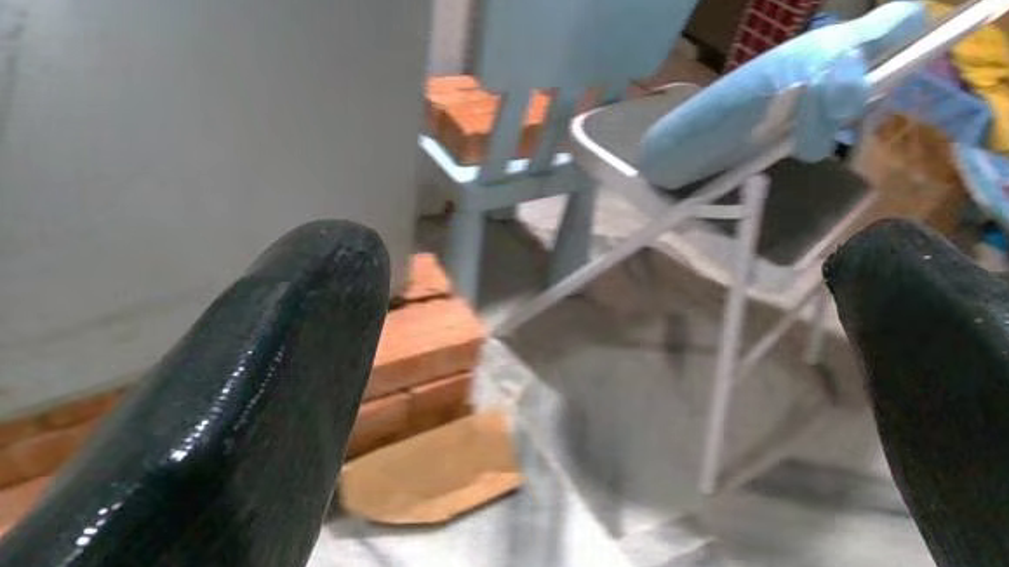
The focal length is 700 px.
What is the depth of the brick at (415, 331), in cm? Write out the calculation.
Physical size ≈ 10.3 cm
Edges: (407, 304), (430, 379)
Apparent size = √((430 − 407)² + (379 − 304)²) = 78 px
Depth = focal length × physical size / apparent size = 700 × 10.3 / 78 = 92.4 cm
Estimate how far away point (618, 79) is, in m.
1.055
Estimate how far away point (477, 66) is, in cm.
89.1
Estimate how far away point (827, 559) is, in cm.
96.7
